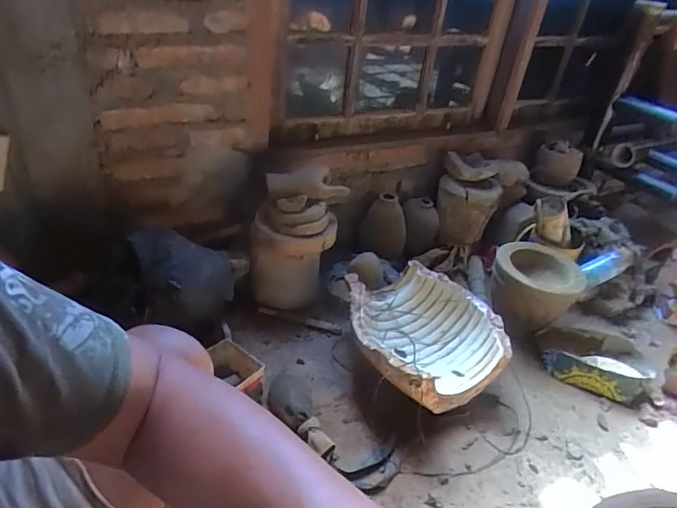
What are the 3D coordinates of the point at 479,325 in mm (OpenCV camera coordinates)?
(312, 158, 1080)

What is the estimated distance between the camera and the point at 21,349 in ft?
0.843

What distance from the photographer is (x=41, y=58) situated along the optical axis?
89.6 cm

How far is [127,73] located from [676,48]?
1590 millimetres

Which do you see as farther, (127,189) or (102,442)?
(127,189)

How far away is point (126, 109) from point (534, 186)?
1.151m

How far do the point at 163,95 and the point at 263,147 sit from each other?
0.264m

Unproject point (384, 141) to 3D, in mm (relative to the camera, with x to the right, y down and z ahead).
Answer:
(130, -319, 1389)

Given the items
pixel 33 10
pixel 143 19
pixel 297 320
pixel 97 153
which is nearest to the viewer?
pixel 33 10

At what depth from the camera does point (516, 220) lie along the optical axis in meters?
1.455

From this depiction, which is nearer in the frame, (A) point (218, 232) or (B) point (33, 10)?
(B) point (33, 10)

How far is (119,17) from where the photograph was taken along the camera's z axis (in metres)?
0.932

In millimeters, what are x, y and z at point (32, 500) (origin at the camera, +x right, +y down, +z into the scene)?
(-254, 205, 394)

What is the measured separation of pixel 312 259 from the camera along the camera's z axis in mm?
1113

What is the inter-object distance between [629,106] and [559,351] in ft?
2.640

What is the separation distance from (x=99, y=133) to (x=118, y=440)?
0.852 m

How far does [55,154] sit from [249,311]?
0.547 m

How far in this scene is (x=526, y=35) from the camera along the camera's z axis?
4.262 ft

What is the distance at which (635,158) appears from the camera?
4.979 feet

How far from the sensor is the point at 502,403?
1.043 m

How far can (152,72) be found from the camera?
99.2 cm

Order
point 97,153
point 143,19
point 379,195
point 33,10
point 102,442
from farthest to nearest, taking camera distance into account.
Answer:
point 379,195
point 97,153
point 143,19
point 33,10
point 102,442

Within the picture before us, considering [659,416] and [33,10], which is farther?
[659,416]
